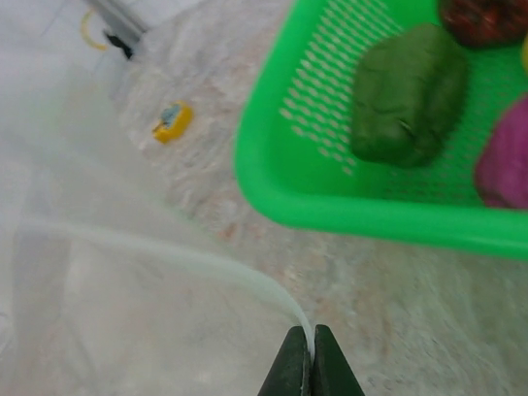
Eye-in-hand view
Question: the depth at the green basket? (in metres)
Answer: Roughly 0.22 m

Question: Compute the depth of the food seen at column 410, row 84 in camera coordinates. (in metres)
Answer: Roughly 0.21 m

Question: Does the food seen at column 410, row 84 measure less than 0.05 m from side to side? True or false?
Answer: False

Question: Please compute the straight-line distance between the green basket seen at column 300, row 174 and the food seen at column 410, row 84. (in metres)
Answer: Roughly 0.08 m

